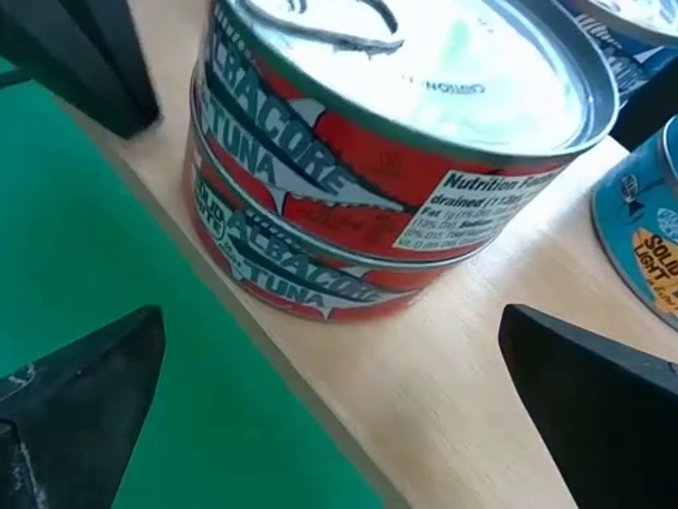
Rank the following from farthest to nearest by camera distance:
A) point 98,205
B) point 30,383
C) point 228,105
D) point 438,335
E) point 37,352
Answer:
point 98,205 > point 37,352 > point 438,335 > point 228,105 > point 30,383

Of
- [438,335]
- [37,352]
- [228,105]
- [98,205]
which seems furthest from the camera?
[98,205]

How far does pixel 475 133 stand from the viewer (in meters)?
0.079

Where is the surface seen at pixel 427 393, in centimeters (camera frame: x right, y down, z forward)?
(2.3, 3.6, 12.1)

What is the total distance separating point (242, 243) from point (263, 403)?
0.168 metres

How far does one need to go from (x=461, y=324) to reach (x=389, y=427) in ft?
0.130

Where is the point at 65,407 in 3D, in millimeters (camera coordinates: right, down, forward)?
(-41, 23, 65)

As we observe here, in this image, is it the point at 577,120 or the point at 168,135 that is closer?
the point at 577,120

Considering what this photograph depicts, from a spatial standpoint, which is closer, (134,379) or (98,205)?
(134,379)

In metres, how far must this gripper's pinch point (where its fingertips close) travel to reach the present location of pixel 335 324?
0.013

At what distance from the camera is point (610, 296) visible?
16.5 centimetres

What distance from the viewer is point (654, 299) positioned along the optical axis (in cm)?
16.5

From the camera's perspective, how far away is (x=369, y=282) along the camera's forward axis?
10.6 cm

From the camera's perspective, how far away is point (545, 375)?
0.309ft

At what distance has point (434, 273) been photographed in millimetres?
112

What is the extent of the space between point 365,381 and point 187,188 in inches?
2.70

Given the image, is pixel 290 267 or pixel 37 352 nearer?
pixel 290 267

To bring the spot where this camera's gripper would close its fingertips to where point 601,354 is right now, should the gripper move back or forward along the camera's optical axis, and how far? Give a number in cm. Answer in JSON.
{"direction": "back", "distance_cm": 2.8}

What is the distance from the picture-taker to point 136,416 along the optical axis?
8.8 cm

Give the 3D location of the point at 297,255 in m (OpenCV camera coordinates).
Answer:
(-0.009, 0.000, 0.101)

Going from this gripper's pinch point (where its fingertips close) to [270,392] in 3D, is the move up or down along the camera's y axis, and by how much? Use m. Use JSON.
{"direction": "down", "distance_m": 0.058}

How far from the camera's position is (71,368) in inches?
2.72

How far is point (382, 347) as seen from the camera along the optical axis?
12.3 cm

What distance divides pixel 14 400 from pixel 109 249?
227mm

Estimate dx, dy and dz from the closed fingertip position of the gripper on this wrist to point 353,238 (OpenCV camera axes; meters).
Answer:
(0.001, -0.022, -0.016)

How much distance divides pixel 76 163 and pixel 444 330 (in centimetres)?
26.6

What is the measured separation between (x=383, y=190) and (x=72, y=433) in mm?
64
